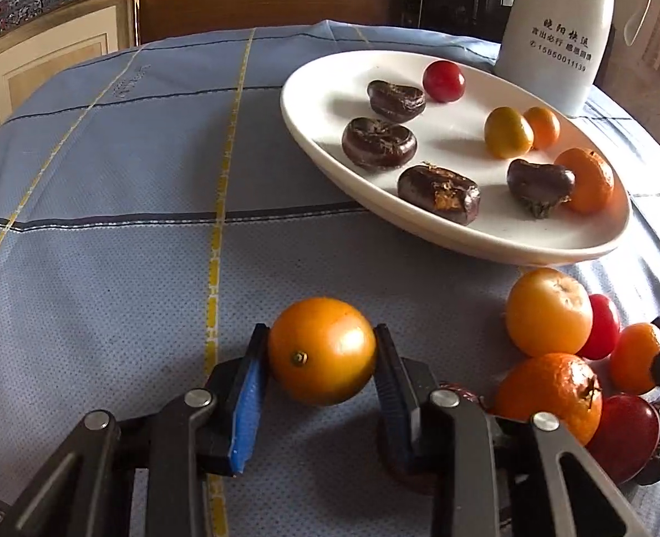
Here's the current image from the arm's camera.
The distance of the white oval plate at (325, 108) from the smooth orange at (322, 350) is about 18.0cm.
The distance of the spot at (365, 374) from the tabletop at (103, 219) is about 16.4cm.
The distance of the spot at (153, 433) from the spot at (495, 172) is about 23.5cm.
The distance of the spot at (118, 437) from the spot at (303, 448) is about 6.5cm.
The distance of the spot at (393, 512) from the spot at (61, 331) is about 15.8cm.
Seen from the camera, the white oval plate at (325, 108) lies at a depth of 21.7cm.
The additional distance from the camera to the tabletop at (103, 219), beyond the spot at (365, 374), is 6.0cm.
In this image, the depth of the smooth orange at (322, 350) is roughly 9.7cm.
